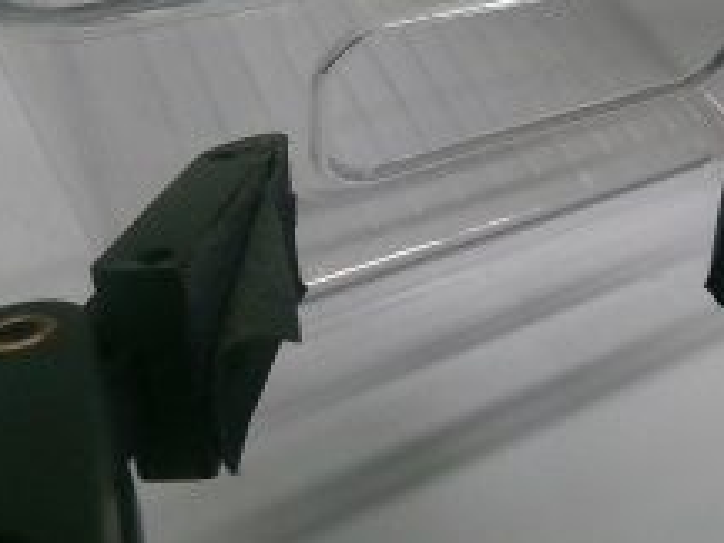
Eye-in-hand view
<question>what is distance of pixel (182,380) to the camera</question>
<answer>about 8.1 cm</answer>
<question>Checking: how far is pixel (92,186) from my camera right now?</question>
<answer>about 10.6 cm</answer>
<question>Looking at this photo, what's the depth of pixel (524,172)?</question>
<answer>about 17.3 cm</answer>
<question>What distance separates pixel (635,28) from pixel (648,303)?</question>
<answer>about 9.4 cm</answer>
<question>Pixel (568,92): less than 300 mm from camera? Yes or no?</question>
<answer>yes</answer>
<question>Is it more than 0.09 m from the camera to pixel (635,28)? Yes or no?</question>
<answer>yes</answer>
